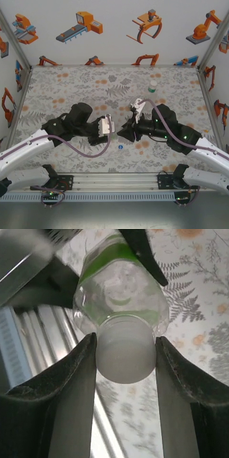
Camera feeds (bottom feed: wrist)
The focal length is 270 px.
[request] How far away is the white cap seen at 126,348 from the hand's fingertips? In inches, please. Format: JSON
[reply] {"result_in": 0.6}
